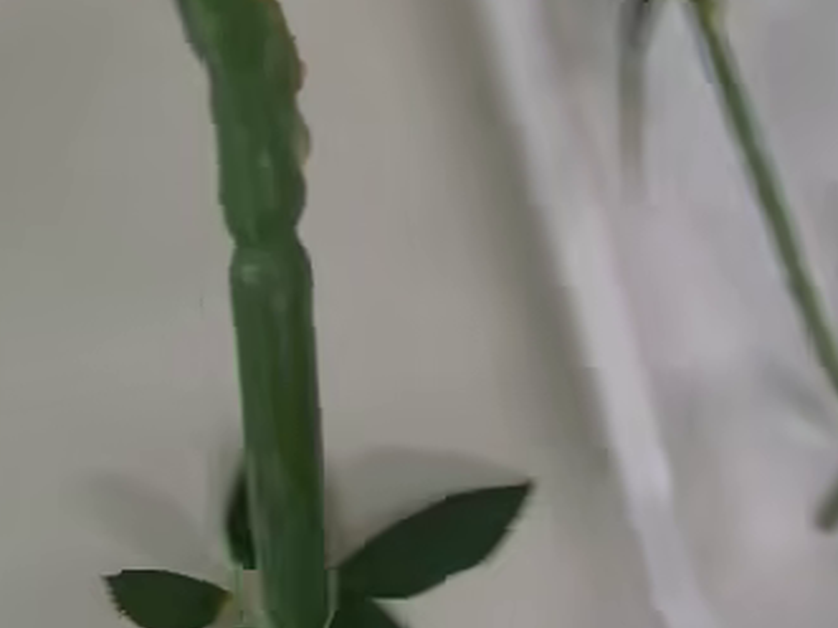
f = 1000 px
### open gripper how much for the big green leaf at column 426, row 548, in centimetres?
2.6 cm

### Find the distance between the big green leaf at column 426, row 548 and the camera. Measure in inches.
13.5 in

